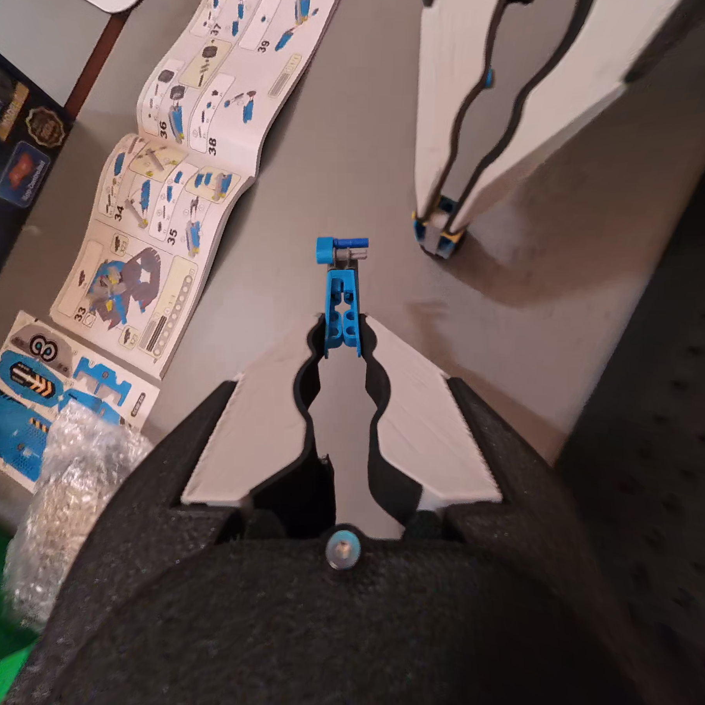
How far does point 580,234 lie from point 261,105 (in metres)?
0.261

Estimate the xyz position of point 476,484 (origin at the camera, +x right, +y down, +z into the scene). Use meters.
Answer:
(0.026, 0.028, 0.067)

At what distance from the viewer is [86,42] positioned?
299mm

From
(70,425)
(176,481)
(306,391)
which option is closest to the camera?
(176,481)

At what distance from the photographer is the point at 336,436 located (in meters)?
0.232

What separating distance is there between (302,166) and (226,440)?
24.9 cm

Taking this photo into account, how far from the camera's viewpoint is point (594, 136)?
21.9 cm

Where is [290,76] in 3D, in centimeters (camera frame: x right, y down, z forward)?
(-5.2, -22.8, 25.4)

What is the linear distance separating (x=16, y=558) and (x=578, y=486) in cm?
37.0

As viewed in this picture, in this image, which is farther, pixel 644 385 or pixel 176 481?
pixel 644 385

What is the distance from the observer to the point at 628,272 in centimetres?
21.0

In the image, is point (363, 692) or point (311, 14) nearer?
point (363, 692)

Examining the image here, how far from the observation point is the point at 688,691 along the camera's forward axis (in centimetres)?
17.2

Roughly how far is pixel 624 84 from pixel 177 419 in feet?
1.000

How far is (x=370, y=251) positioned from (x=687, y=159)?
21.6 centimetres

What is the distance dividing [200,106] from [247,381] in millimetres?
286

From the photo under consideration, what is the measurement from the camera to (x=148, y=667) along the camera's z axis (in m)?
0.040

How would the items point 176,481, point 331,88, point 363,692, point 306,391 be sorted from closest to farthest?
point 363,692
point 176,481
point 306,391
point 331,88

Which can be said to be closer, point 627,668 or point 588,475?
point 627,668

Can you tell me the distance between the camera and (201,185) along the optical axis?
250mm

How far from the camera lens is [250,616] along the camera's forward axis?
0.045 meters

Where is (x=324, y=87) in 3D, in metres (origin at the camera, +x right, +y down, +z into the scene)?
(-0.024, -0.220, 0.255)

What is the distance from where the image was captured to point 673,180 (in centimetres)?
20.9
